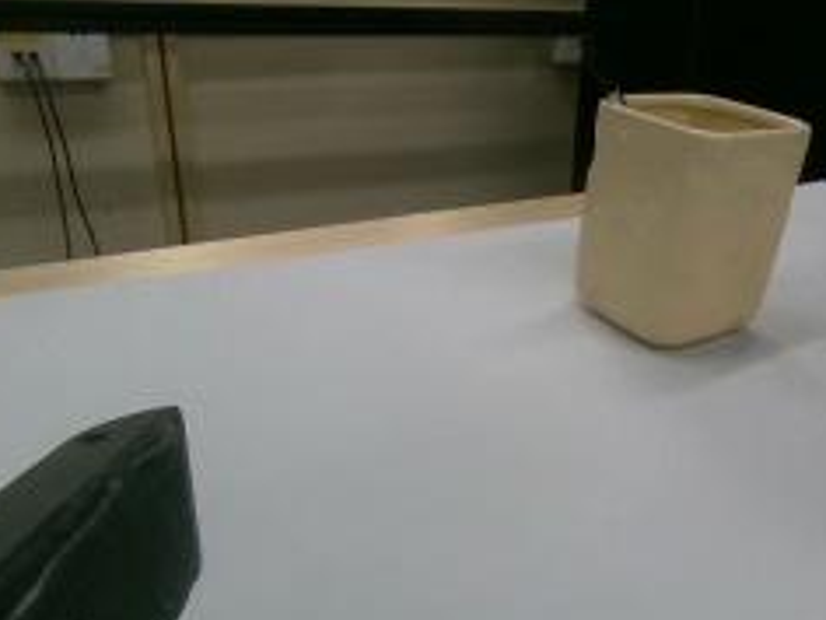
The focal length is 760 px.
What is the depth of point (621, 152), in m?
0.36
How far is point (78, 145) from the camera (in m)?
1.32
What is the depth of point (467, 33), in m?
1.20
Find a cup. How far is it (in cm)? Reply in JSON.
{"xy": [698, 166], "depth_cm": 33.2}
